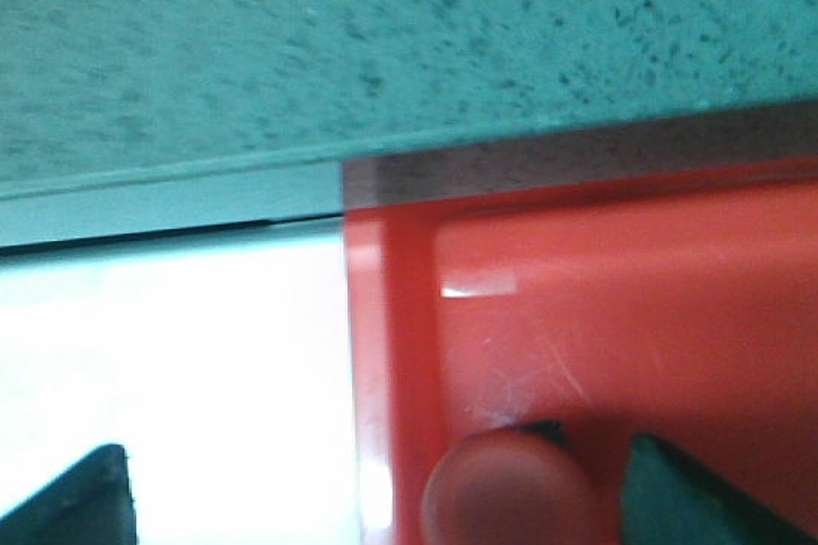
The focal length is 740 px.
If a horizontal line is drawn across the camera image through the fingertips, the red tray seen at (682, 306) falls above it.
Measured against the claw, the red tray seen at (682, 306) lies right.
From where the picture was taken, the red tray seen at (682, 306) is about 9 in away.
